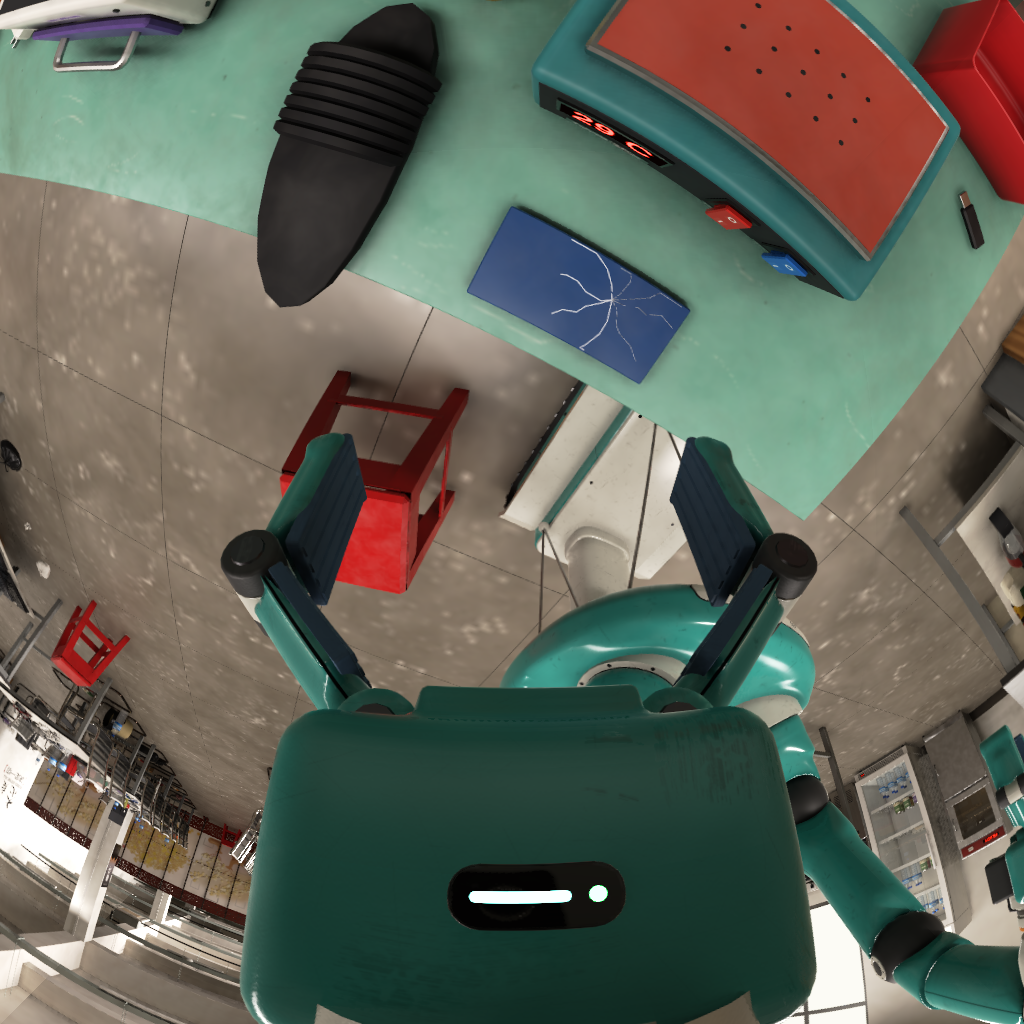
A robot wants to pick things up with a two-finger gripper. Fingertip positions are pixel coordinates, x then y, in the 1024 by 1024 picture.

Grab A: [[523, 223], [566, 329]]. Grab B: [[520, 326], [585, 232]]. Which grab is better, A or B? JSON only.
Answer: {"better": "B", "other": "too_narrow"}

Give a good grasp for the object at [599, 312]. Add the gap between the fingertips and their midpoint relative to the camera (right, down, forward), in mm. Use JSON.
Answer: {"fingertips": [[550, 344], [611, 244]], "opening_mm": 90, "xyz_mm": [50, -158, 311]}

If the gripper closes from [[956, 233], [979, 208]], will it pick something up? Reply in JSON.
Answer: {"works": true}

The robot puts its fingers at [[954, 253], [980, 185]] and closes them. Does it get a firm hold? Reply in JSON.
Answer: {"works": false, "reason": "slips"}

